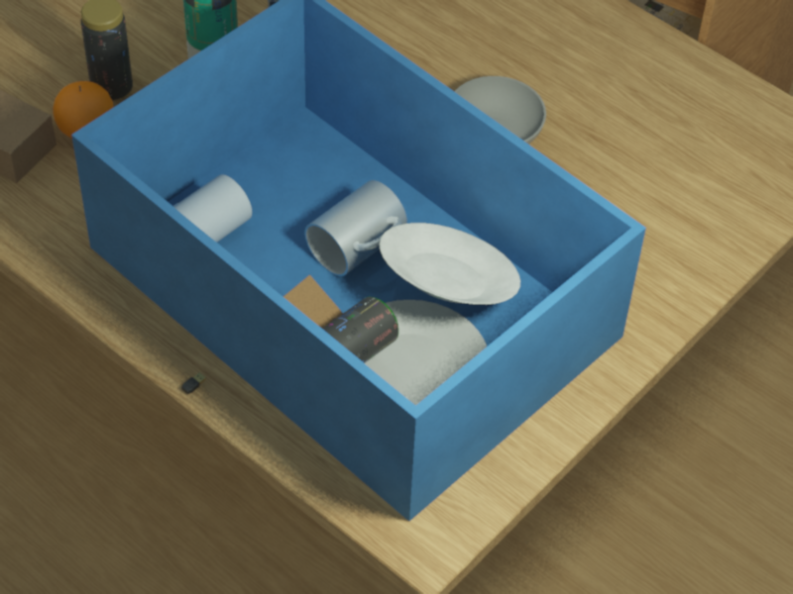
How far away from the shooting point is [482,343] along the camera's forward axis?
7.552ft

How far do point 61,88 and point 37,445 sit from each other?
79.5 centimetres

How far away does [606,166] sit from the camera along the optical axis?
8.300 ft

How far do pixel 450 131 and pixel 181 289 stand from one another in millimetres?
407

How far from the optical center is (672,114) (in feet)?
8.521

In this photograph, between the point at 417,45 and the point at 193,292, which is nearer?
the point at 193,292

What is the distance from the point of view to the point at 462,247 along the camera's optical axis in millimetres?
2365

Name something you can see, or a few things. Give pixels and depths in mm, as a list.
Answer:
- plate (449,263): 2335 mm
- jar (106,47): 2494 mm

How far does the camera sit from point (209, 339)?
7.517 ft

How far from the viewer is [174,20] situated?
8.827 feet

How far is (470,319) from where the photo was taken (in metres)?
2.351

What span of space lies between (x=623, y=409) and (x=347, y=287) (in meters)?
0.399

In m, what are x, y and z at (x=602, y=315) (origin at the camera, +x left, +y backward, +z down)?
(-0.257, -2.237, 0.023)

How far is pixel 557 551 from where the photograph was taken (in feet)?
9.957

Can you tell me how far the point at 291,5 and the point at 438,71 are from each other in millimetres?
313

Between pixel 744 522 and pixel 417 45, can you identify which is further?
pixel 744 522

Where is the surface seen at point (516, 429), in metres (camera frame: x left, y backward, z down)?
(-0.151, -2.249, 0.166)

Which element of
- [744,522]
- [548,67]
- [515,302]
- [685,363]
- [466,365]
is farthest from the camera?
[685,363]
